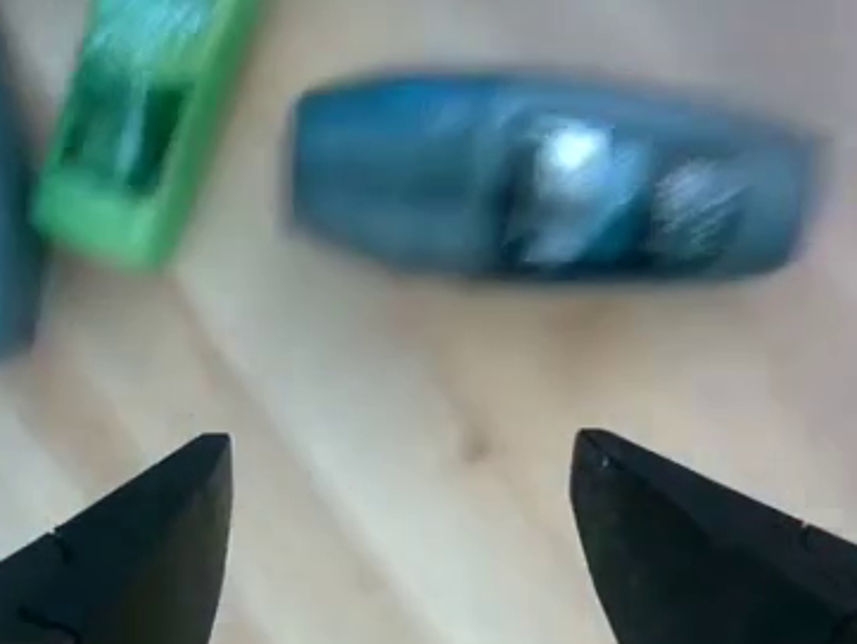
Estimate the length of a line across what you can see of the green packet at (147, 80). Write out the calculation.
Physical size ≈ 3.5 cm
Edge pixels: (77, 61), (223, 102)
Size in the image = √((223 − 77)² + (102 − 61)²) = 152 px
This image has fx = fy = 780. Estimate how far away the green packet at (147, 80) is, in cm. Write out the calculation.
Depth = focal length × physical size / size in the image = 780 × 3.5 / 152 = 18.0 cm
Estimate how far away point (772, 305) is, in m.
0.176
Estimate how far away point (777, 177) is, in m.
0.143
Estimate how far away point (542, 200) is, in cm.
14.6
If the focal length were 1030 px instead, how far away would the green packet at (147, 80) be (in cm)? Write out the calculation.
Depth = focal length × physical size / size in the image = 1030 × 3.5 / 152 = 23.7 cm
